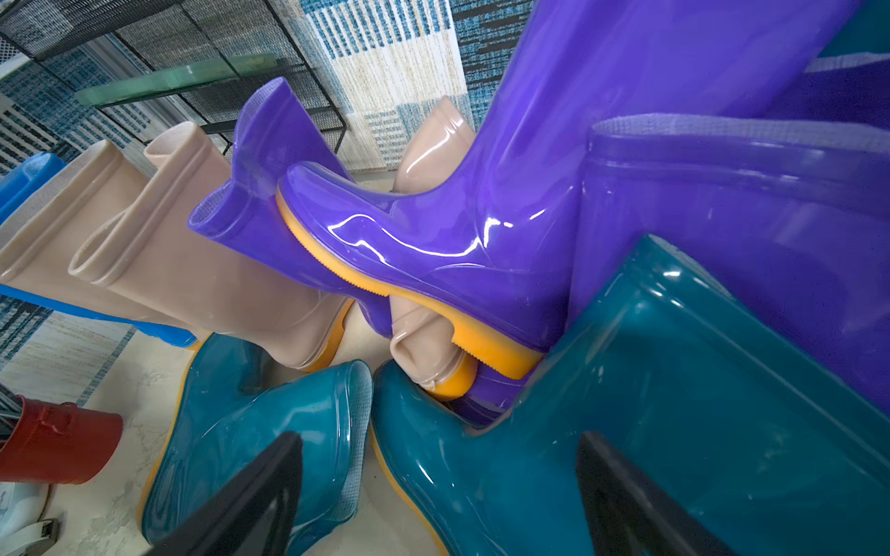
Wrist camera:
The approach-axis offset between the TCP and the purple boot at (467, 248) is 13.1 centimetres.
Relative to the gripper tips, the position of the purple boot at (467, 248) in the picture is higher.
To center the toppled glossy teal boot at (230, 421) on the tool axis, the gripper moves 21.4 centimetres to the left and 17.7 centimetres down.
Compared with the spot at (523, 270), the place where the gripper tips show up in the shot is lower.
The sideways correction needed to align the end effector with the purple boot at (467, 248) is 1.7 centimetres to the right.
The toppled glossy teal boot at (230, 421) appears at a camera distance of 31.6 centimetres.
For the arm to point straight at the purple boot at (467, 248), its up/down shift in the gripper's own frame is 1.0 centimetres up.
